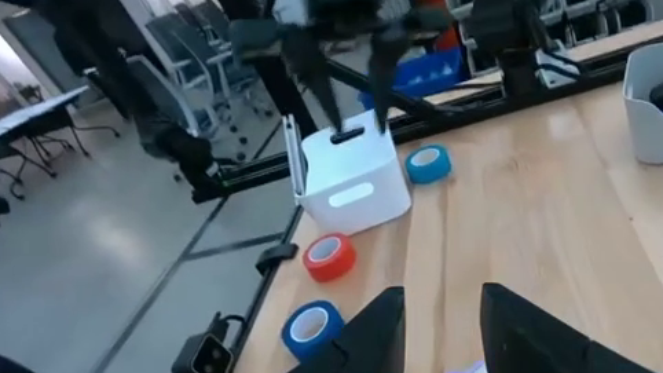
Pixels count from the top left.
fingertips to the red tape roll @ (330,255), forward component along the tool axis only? 38.0 centimeters.
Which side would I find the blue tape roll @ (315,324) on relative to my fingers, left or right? Left.
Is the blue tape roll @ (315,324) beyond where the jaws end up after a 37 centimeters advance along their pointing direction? No.
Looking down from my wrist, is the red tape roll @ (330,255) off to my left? Yes.
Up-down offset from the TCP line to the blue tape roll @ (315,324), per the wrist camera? 19.4 centimeters down.
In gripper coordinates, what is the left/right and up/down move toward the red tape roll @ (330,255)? 9.0 centimeters left, then 16.1 centimeters down.
